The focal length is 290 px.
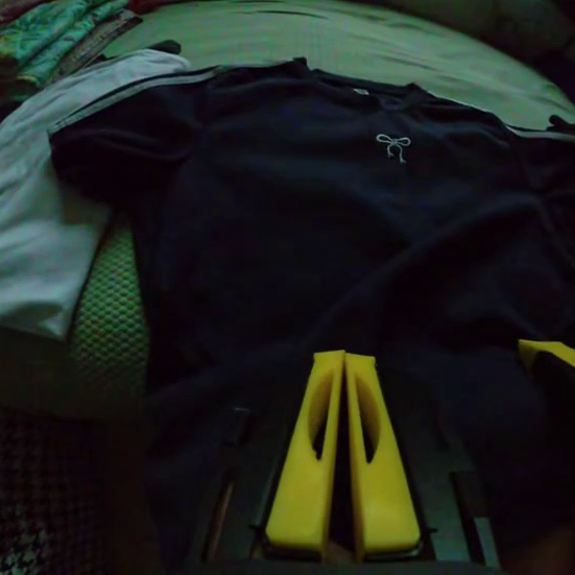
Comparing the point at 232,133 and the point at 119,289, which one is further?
the point at 232,133

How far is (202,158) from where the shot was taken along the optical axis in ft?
0.883

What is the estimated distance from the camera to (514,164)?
1.024ft

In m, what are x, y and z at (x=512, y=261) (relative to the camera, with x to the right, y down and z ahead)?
(0.213, -0.040, 0.235)

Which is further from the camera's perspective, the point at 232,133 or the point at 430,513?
the point at 232,133

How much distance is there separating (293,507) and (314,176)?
10.14 inches

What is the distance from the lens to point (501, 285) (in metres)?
0.223

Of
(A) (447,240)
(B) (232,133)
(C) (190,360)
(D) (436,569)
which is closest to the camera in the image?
(D) (436,569)

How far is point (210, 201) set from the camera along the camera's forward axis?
0.806ft

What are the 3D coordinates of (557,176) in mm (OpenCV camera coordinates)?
(357, -191, 295)

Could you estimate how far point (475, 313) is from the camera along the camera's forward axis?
210 mm

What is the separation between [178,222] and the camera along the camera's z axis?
9.24 inches

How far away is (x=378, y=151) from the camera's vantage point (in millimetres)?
288

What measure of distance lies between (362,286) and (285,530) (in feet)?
0.577

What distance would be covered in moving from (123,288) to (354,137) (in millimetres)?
259

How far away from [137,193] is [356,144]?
8.39 inches

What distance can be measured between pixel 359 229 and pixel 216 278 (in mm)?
118

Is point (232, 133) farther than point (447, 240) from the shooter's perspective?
Yes

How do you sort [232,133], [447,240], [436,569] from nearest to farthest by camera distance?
[436,569], [447,240], [232,133]

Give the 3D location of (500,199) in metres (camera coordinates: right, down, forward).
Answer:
(0.225, -0.114, 0.271)

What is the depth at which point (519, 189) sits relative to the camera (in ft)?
0.948

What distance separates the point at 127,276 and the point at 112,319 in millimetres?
36

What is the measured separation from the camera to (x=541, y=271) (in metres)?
0.234
